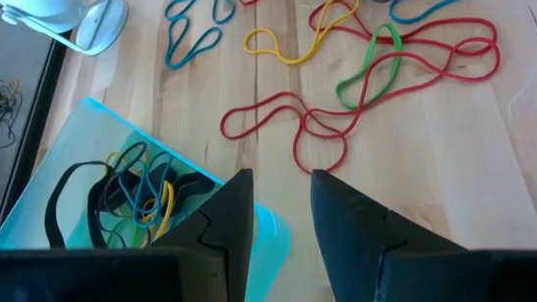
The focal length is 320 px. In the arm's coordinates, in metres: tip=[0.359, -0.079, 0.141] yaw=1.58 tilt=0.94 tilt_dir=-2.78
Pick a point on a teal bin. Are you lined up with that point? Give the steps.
Teal bin: at (96, 134)
Going straight down, the gripper lands at: (354, 243)
Error right in the image ≈ -0.251 m
Error up in the image ≈ 0.126 m
Image right, in the arm's axes = (cos(yaw), sin(yaw)) = (cos(1.58), sin(1.58)) = (-0.009, 1.000)
Image up, in the arm's axes = (-sin(yaw), cos(yaw)) = (-1.000, -0.009)
Move = error right × image right + error up × image up = -0.251 × (-0.009, 1.000) + 0.126 × (-1.000, -0.009) = (-0.124, -0.252) m
Target = tip + move = (0.359, -0.079) + (-0.124, -0.252) = (0.235, -0.331) m
Distance to move = √((-0.124)² + (-0.252)²) = 0.281 m
Lined up (within 0.02 m)? 0.281 ≥ 0.02, so no
